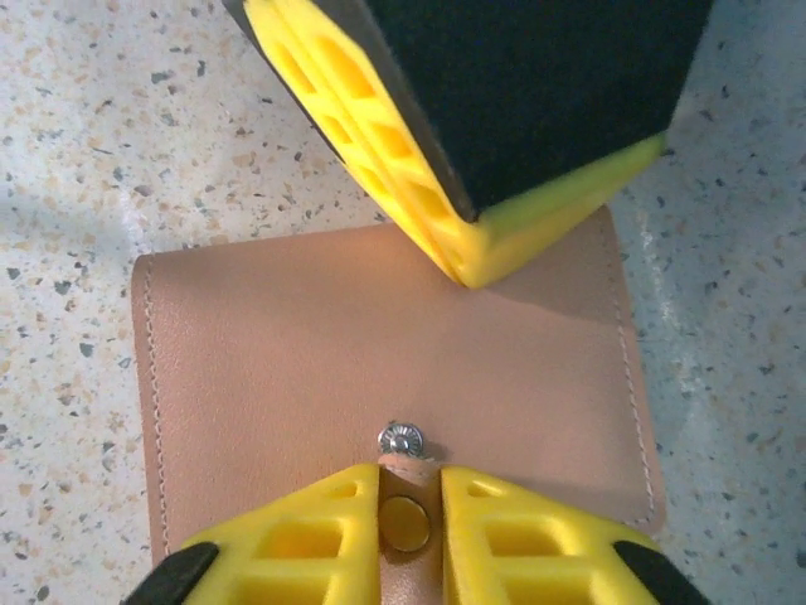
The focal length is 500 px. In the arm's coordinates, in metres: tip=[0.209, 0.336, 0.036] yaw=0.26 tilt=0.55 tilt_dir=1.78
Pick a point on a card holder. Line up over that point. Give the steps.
Card holder: pixel (277, 366)
Going straight down, the gripper lands at: (412, 490)
Error right in the picture ≈ -0.027 m
Error up in the picture ≈ 0.024 m
Picture right, in the arm's axes = (cos(yaw), sin(yaw)) = (cos(0.26), sin(0.26)) = (0.966, 0.257)
Picture up, in the arm's axes = (-sin(yaw), cos(yaw)) = (-0.257, 0.966)
Move = error right × picture right + error up × picture up = -0.027 × (0.966, 0.257) + 0.024 × (-0.257, 0.966) = (-0.032, 0.016) m
Target = tip + move = (0.209, 0.336) + (-0.032, 0.016) = (0.177, 0.352) m
Length of the move = √((-0.032)² + 0.016²) = 0.036 m
Already lined up (within 0.02 m)? 0.036 ≥ 0.02, so no
